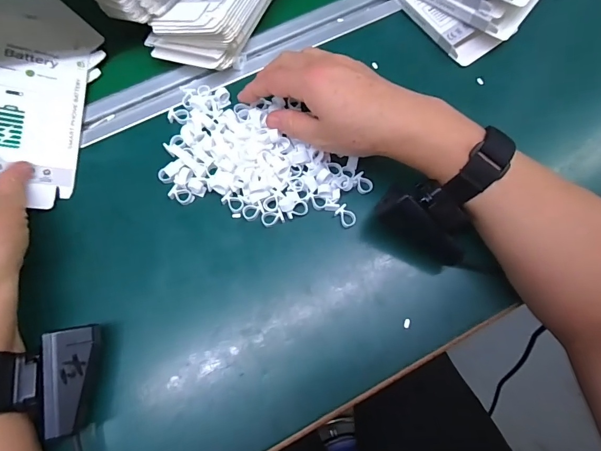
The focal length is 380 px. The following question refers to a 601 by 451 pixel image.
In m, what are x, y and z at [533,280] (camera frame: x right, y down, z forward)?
(0.166, 0.039, 0.266)

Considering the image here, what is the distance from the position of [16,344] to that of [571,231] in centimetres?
37.8

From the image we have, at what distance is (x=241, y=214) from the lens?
321 mm

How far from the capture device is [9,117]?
0.32m

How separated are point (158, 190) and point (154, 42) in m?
0.14

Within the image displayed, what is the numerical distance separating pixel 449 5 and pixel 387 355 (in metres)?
0.33

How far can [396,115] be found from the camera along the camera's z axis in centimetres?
26.2

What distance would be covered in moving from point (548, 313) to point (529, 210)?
82 millimetres

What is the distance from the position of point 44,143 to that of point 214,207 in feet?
0.51

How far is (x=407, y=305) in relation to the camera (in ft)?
0.98

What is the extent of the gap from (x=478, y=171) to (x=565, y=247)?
0.244 ft

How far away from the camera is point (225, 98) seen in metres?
0.35

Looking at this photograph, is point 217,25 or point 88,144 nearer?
point 217,25

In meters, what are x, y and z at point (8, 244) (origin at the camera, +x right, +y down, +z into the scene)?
(-0.198, 0.013, 0.261)

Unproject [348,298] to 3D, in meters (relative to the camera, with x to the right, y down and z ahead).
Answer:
(0.039, 0.059, 0.302)

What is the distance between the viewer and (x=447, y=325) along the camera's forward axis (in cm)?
30.1

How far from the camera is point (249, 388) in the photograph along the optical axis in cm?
28.6

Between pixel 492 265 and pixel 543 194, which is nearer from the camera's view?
pixel 543 194

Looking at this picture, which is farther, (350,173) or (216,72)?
(216,72)

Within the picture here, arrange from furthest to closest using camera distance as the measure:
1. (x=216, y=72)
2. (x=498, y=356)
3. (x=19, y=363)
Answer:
(x=498, y=356), (x=216, y=72), (x=19, y=363)

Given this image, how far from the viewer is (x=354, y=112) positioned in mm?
266

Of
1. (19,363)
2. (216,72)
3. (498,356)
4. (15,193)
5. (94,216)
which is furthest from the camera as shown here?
(498,356)

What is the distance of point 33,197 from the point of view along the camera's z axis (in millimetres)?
316
